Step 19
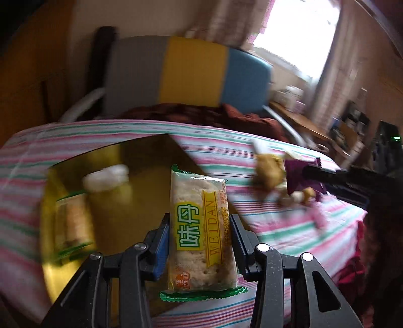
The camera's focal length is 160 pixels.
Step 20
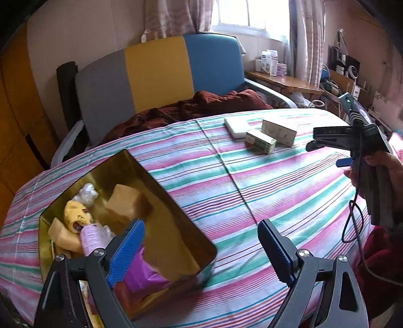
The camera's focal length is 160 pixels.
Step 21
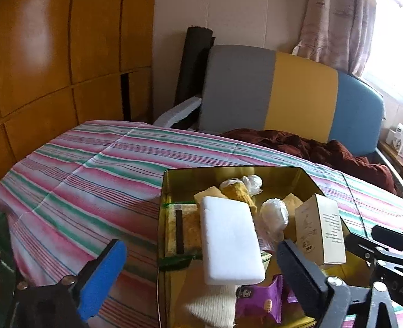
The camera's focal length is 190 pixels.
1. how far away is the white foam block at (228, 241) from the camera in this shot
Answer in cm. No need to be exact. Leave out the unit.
16
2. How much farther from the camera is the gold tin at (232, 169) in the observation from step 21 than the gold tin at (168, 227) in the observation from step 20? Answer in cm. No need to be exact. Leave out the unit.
11
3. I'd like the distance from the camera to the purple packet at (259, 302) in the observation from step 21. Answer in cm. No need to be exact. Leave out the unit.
14
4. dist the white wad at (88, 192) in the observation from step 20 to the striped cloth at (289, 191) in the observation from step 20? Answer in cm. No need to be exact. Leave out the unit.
39
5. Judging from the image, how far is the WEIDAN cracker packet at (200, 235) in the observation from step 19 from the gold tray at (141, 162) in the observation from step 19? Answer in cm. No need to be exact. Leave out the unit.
26
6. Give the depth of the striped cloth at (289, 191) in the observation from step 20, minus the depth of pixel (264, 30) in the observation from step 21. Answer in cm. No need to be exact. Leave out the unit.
-71
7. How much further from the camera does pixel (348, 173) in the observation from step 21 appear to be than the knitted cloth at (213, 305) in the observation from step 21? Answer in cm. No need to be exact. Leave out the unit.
48
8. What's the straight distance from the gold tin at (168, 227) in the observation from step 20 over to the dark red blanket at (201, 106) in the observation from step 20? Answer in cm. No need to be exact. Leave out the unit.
65
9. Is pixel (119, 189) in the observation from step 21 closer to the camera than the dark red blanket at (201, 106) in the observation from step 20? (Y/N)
Y
